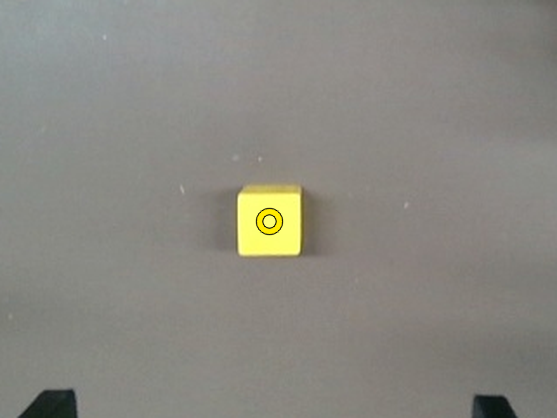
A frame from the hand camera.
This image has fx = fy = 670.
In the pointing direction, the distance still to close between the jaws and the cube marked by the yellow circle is 36.9 cm.
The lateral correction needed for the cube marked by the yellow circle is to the left.
